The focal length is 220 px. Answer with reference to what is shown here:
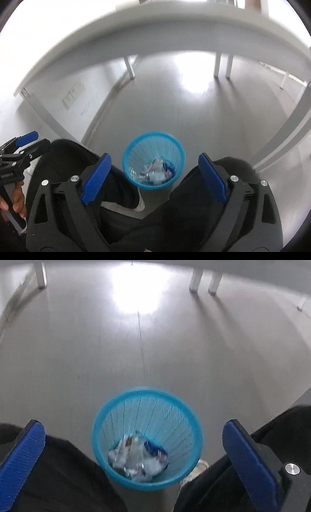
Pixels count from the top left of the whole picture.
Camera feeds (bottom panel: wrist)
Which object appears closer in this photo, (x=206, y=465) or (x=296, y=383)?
(x=206, y=465)

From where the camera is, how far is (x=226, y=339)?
1190 millimetres

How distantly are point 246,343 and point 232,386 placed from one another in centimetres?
37.4

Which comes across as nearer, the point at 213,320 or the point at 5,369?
the point at 5,369

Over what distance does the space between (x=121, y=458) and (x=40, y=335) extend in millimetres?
721

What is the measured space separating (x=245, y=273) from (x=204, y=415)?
2.498 ft

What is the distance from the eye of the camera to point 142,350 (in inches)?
40.27

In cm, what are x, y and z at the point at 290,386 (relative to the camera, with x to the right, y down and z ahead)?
(76.0, 2.4, 107.4)

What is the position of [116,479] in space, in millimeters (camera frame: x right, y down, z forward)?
(-81, 206, 449)

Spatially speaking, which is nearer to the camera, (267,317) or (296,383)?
(296,383)

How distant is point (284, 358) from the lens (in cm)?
120.0

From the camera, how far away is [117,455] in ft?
2.223

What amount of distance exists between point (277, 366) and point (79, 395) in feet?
3.534

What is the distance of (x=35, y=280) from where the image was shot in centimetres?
123.2

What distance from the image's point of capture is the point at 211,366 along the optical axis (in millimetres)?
1048

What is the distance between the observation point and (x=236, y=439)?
0.102 m

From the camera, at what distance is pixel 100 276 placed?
4.430ft

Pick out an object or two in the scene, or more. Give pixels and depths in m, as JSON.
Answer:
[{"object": "floor", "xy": [94, 347], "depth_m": 0.980}]
